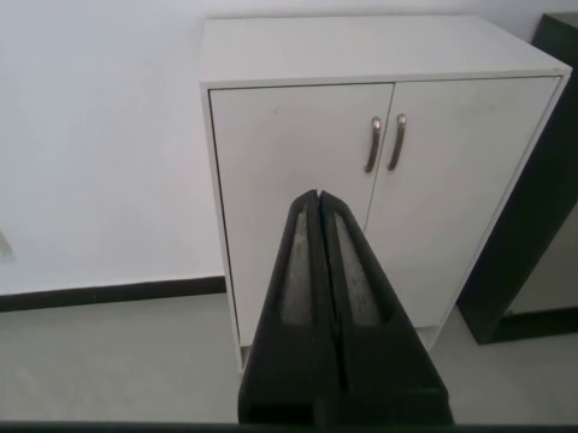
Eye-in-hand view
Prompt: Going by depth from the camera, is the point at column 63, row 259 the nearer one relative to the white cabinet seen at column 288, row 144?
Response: No

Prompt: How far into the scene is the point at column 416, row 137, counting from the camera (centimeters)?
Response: ~56.9 centimeters

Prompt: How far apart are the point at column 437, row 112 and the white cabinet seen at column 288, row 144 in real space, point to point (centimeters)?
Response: ~21.2 centimeters

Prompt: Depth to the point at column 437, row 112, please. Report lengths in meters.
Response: ~0.547 meters

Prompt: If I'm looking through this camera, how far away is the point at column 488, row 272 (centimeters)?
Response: ~98.5 centimeters

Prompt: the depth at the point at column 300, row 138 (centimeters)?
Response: ~53.2 centimeters

